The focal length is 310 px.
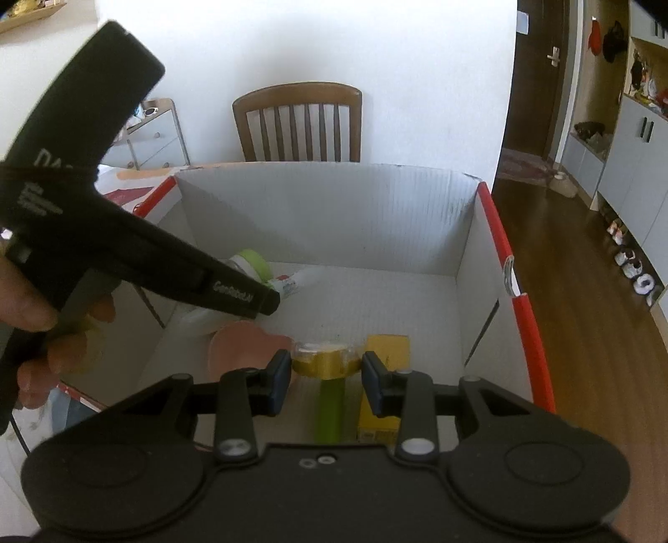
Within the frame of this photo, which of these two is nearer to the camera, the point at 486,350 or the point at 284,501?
the point at 284,501

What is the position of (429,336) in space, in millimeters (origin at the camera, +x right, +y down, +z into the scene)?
(82, 41, 240)

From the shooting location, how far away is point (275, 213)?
0.270m

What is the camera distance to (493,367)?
0.513ft

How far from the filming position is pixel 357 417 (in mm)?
199

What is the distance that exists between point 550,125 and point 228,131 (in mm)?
2574

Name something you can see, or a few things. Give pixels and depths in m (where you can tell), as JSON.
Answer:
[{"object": "yellow carton", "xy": [386, 355]}, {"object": "green stick", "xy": [329, 414], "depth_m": 0.186}, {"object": "wooden chair", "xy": [297, 125], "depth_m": 1.014}]

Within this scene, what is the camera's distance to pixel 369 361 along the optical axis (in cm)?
11.7

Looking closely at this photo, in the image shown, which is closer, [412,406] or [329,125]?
[412,406]

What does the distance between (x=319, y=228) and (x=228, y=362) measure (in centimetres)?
13.9

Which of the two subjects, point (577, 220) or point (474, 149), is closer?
point (474, 149)

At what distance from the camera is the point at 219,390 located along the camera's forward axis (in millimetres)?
80

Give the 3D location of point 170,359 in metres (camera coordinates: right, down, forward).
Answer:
(-0.135, 0.063, 0.236)

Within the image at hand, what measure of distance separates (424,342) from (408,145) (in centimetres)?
97.4

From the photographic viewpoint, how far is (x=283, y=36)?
77.7cm

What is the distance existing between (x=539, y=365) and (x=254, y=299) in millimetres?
127

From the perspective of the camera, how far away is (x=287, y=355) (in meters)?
0.120

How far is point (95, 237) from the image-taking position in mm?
74
